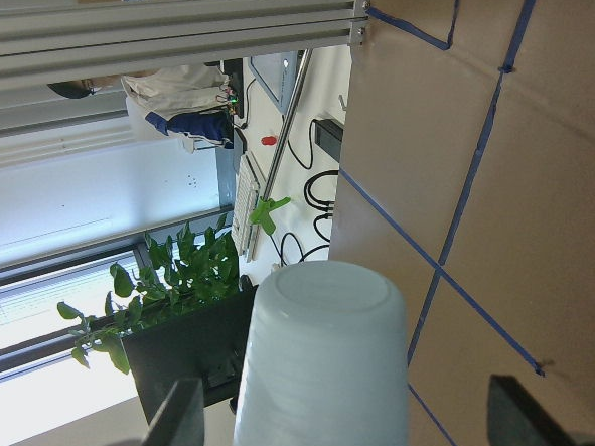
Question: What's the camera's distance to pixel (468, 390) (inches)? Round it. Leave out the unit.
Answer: 23

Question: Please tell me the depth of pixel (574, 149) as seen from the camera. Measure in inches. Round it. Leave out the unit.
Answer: 15

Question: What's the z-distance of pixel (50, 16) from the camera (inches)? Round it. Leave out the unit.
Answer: 16

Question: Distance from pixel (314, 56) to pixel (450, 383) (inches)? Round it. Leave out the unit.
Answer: 23

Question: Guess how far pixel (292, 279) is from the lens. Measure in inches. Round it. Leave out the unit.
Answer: 7

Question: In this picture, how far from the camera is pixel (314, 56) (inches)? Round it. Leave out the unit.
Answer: 34

